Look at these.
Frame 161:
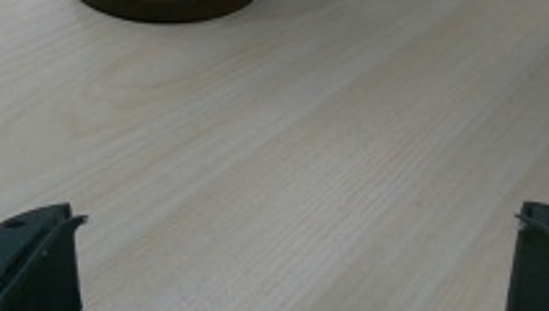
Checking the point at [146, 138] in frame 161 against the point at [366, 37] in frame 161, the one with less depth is the point at [146, 138] in frame 161.
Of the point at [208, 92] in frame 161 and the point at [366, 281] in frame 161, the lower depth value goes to the point at [366, 281] in frame 161.
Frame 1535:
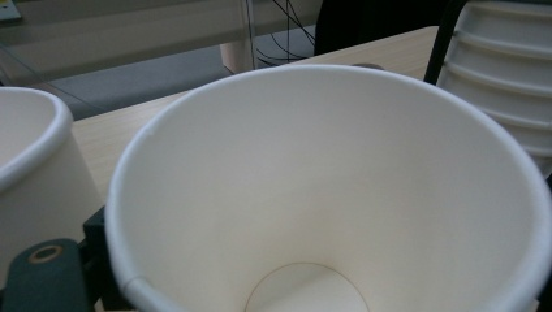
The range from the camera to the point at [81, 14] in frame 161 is 26.9 centimetres.
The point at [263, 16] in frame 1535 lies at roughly 153.3 centimetres from the camera.
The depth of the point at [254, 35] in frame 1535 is 155.0 centimetres.
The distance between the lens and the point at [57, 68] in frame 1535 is 125.3 centimetres.
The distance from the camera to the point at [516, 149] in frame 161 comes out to 22.8 centimetres.
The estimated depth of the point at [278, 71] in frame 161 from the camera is 25.1 centimetres.
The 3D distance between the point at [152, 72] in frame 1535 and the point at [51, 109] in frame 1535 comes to 206.6 centimetres.
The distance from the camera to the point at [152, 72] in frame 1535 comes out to 193.2 centimetres.
